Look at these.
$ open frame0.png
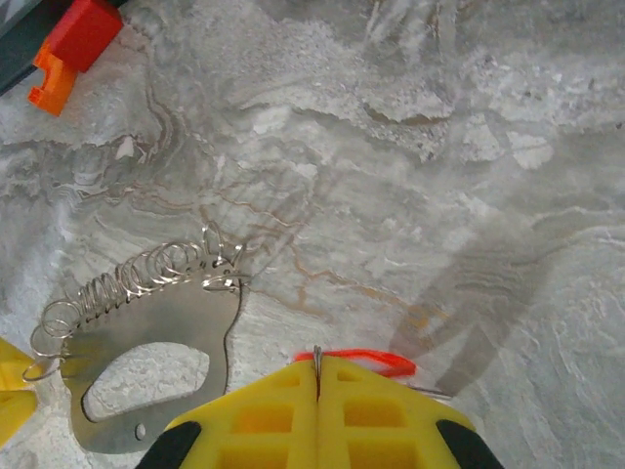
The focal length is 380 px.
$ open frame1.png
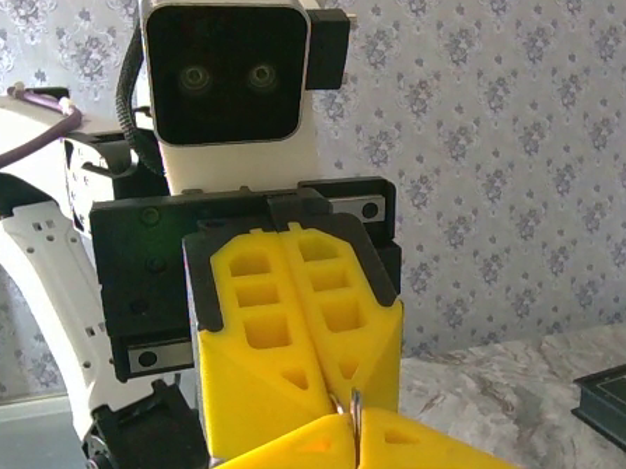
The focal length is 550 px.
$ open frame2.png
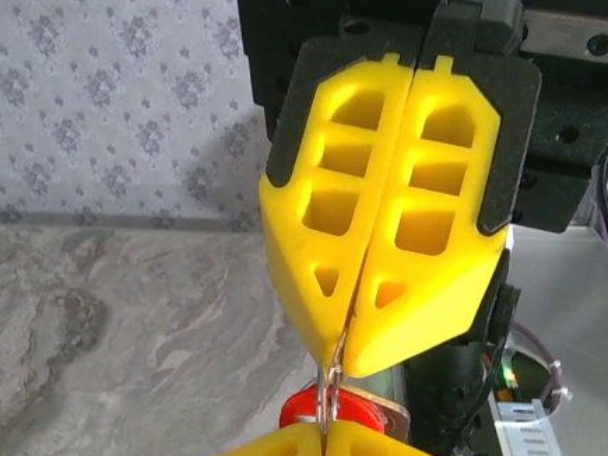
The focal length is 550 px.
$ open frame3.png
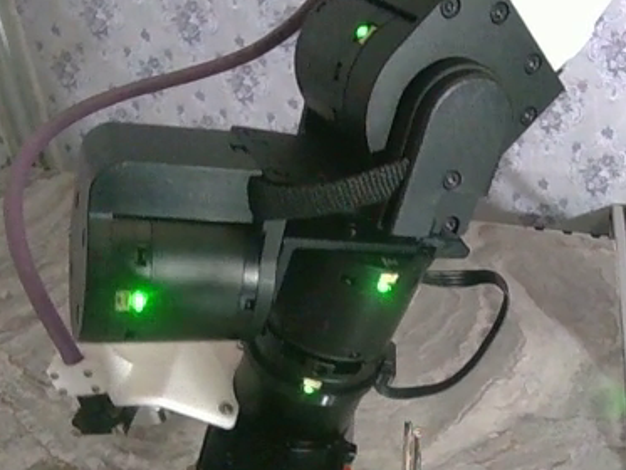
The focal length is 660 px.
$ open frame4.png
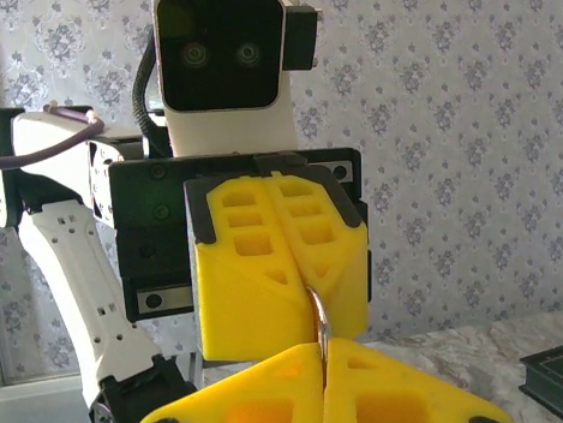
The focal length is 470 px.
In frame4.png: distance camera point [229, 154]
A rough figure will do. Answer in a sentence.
The camera sees point [229, 154] at a depth of 182 millimetres.
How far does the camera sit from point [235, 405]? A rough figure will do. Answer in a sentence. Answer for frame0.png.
From the look of it, point [235, 405] is 70 millimetres from the camera.
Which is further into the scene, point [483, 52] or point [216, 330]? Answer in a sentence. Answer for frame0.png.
Comparing point [483, 52] with point [216, 330], the object at greater depth is point [216, 330].
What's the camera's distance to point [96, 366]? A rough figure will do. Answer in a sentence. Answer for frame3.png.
Point [96, 366] has a depth from the camera of 283 millimetres.
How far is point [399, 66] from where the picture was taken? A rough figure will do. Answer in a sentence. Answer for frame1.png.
Point [399, 66] appears at a camera distance of 714 millimetres.
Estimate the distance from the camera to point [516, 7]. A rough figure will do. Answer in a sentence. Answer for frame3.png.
Point [516, 7] is at a depth of 201 millimetres.
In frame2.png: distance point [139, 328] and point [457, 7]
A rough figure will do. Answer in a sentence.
Point [457, 7] lies at a distance from point [139, 328] of about 498 millimetres.
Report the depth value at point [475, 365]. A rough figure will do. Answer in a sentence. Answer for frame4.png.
The z-distance from the camera to point [475, 365] is 663 millimetres.
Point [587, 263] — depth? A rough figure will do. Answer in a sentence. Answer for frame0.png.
The camera depth at point [587, 263] is 113 millimetres.
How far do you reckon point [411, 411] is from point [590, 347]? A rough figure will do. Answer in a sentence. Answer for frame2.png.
From point [411, 411] to point [590, 347] it is 207 millimetres.
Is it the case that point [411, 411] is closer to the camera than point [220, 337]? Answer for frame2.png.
yes
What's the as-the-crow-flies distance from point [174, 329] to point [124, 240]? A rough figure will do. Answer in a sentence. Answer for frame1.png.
The distance of point [174, 329] from point [124, 240] is about 35 millimetres.
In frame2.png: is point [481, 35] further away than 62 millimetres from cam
yes
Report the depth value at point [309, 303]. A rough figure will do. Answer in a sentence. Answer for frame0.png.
The distance between the lens and point [309, 303] is 160 millimetres.
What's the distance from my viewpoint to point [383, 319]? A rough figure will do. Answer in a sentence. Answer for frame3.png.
From the look of it, point [383, 319] is 241 millimetres from the camera.
